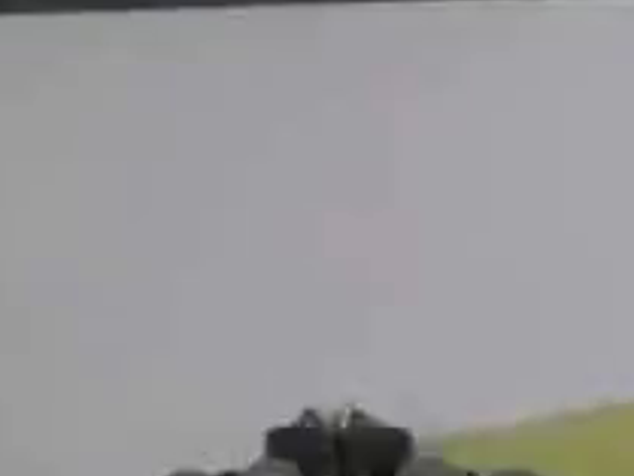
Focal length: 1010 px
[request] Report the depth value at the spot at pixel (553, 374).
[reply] 251 mm.
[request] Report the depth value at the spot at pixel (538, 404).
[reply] 242 mm.
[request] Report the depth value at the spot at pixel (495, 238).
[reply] 300 mm.
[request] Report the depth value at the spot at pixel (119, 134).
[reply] 351 mm.
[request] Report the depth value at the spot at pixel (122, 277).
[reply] 281 mm.
